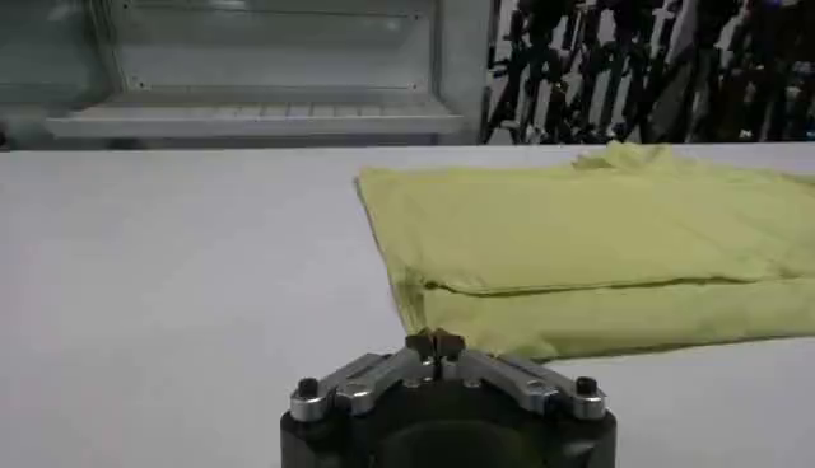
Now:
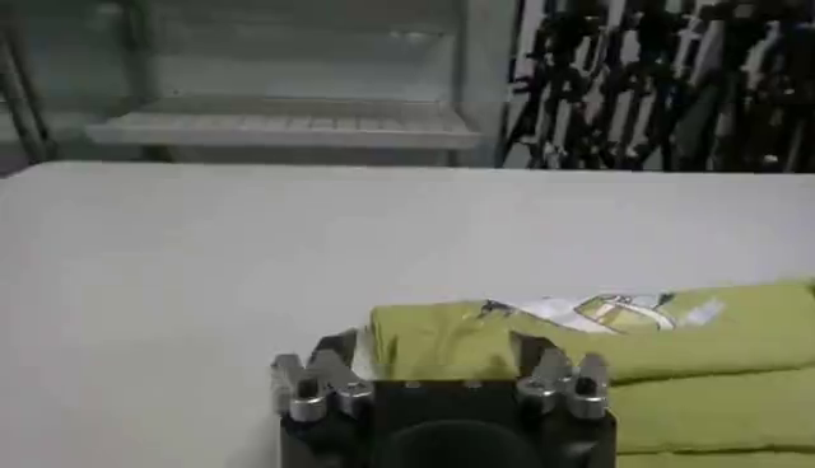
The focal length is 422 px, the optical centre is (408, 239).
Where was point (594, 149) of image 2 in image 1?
[574, 130]
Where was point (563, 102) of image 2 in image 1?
[543, 83]
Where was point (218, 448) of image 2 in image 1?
[203, 441]
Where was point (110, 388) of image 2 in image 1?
[77, 384]
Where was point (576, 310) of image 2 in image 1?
moved
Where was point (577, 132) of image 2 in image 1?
[557, 114]
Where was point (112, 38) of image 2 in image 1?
[69, 27]
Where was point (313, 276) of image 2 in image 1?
[299, 257]
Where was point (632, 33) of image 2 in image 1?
[608, 12]
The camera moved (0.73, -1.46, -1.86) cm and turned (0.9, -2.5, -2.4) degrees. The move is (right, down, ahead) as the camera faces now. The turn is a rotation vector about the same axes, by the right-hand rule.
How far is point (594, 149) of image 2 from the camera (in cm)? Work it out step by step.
In image 1: (574, 130)
Lens distortion: small
Corrected for the turn = (574, 130) rotated by (-0.9, 2.5, 2.4) degrees = (599, 143)
Disparity in y = 143 - 149 = -6 px, too small to triangulate
Estimated depth ≈ 121.2 cm
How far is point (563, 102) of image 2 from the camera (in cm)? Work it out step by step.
In image 1: (543, 83)
Lens distortion: small
Corrected for the turn = (543, 83) rotated by (-0.9, 2.5, 2.4) degrees = (569, 94)
Disparity in y = 94 - 102 = -8 px, too small to triangulate
Estimated depth ≈ 110.4 cm
